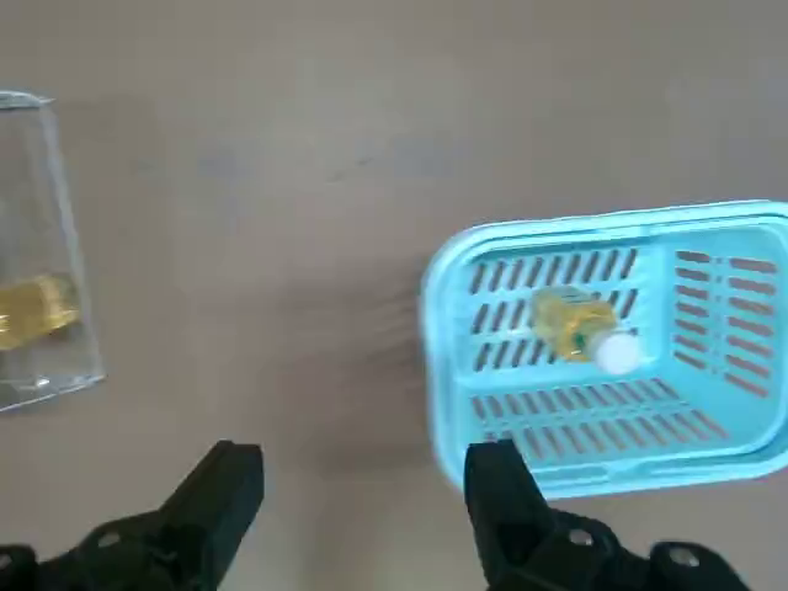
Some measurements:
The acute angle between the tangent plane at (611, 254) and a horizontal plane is 2 degrees.
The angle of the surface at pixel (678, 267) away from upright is 9 degrees.
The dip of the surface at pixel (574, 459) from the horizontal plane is 80 degrees.
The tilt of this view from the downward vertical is 11 degrees.
